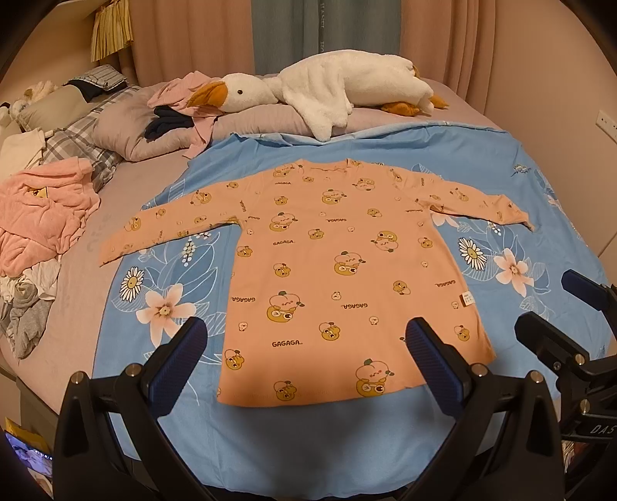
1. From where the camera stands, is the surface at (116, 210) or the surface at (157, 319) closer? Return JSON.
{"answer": "surface at (157, 319)"}
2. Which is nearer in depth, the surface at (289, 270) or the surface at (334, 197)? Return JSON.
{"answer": "surface at (289, 270)"}
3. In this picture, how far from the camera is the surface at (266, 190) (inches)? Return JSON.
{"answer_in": 17.9}
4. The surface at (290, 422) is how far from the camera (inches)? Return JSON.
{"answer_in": 8.0}
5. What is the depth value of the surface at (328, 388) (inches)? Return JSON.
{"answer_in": 8.9}
